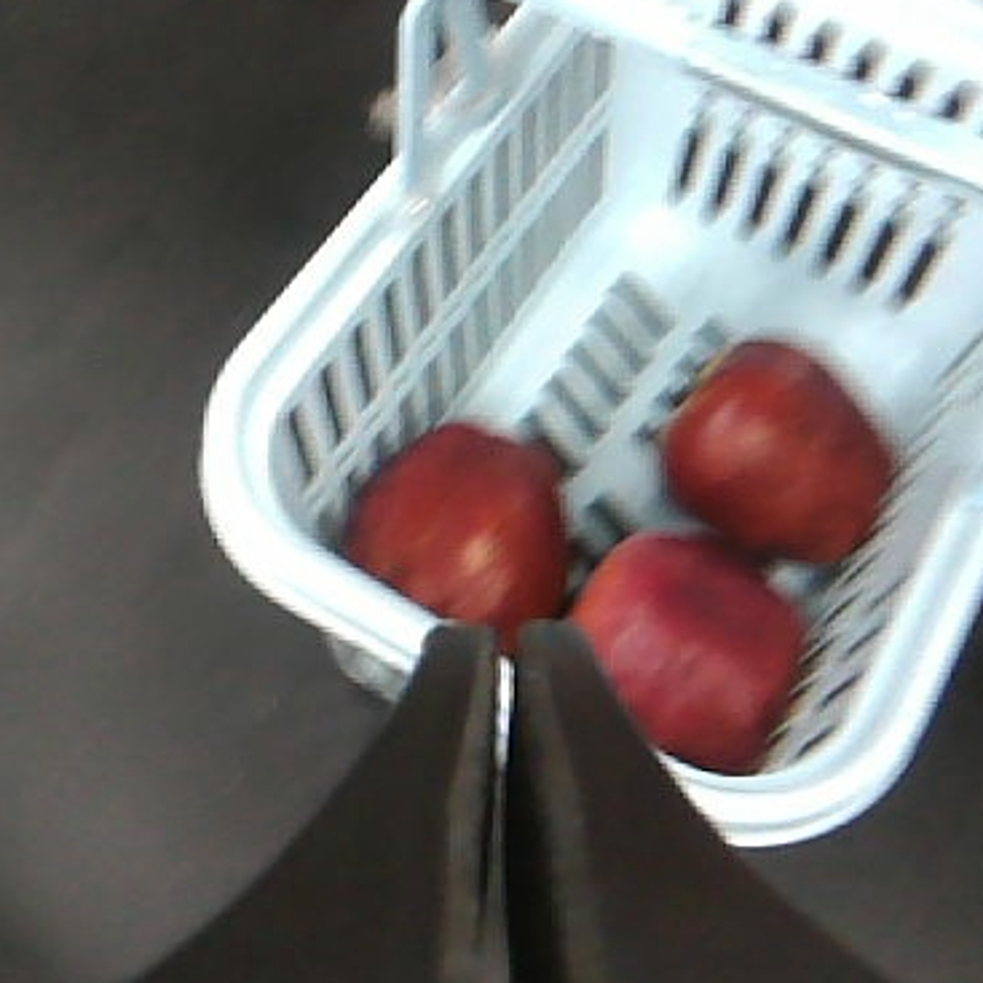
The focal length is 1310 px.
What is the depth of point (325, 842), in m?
0.08
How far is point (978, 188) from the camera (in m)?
0.27
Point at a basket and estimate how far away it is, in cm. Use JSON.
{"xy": [970, 159], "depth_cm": 26.9}
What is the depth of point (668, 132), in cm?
51.4
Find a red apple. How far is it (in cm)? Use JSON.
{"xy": [697, 641], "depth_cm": 40.1}
